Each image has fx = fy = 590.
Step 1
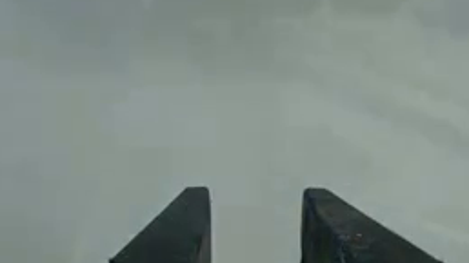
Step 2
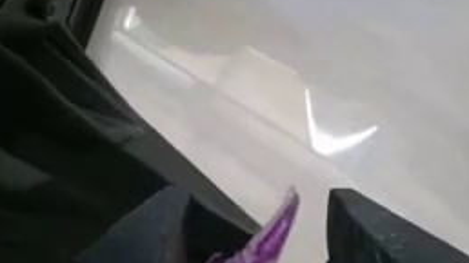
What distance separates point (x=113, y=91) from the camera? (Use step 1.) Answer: Looks like 183 millimeters.
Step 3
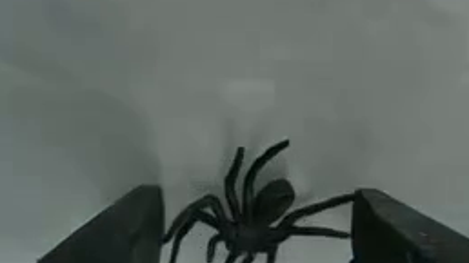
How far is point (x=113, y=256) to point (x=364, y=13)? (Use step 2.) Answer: Best guess: 240 millimeters.
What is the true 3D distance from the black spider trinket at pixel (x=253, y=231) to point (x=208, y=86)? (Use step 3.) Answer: I get 30 millimeters.
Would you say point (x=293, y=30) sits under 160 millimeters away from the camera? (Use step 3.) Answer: yes
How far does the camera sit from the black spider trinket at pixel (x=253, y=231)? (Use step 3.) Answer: Maybe 113 millimeters.
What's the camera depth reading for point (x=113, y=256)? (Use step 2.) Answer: Point (x=113, y=256) sits about 77 millimeters away.
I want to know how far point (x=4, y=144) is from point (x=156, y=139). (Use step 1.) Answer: Straight line: 50 millimeters.
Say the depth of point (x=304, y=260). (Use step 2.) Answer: It's about 292 millimeters away.
